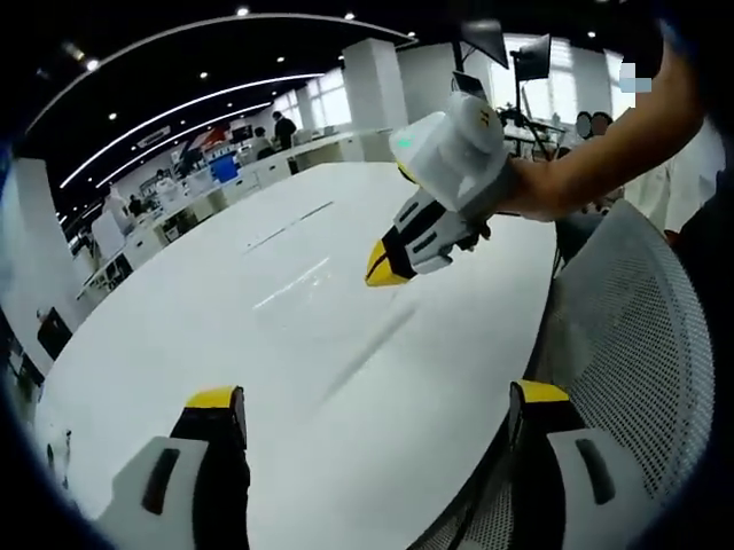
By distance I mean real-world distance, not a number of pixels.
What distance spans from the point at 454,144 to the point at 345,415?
23.9 centimetres

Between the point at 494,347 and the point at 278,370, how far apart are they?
0.248 metres

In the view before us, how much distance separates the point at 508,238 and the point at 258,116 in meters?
7.818

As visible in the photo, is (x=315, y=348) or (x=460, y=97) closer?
(x=460, y=97)

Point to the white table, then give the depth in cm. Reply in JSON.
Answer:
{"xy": [229, 334], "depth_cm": 31.5}

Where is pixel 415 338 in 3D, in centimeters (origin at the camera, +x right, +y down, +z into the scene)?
(4.7, 7.0, 26.6)

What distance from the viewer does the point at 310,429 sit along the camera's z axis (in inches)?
7.67

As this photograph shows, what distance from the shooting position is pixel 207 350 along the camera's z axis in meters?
0.292

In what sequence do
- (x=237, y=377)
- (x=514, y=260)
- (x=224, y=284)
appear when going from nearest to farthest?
(x=237, y=377) → (x=514, y=260) → (x=224, y=284)

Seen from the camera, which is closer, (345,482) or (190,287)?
(345,482)

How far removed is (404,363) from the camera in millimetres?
242

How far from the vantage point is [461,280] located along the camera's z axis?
12.97 inches

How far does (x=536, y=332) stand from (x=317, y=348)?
0.262 metres

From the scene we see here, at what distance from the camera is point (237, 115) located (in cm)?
506.5

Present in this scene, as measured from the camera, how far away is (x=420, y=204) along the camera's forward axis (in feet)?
0.742

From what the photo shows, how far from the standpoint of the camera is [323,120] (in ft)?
16.662

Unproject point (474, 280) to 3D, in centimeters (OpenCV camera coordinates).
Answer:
(14.2, 0.5, 32.4)

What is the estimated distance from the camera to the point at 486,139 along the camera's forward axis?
0.385ft
